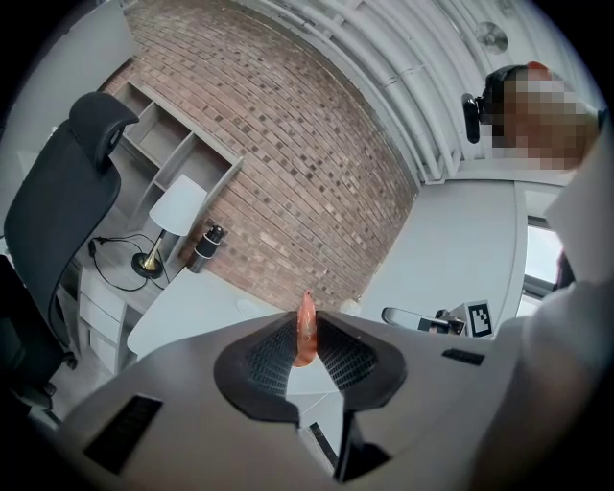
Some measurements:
Q1. Is the distance from the camera to the shrimp located at (304, 331) smaller than the distance from the camera to the spot at (325, 283)? (Y/N)
A1. Y

Q2. Tell me how far into the scene the spot at (317, 172) sits, measured from the camera. Report lengths in mm. No need to be exact. Spell it out.
A2. Eight hundred seventy-eight millimetres

Q3. The spot at (373, 292) is further than the spot at (204, 215) by how much (mm)? No need to be exact. Spell it out.
A3. Five hundred seventy-one millimetres

Q4. Is the spot at (239, 303) at less than 400 millimetres from the camera? (Y/N)
A4. N

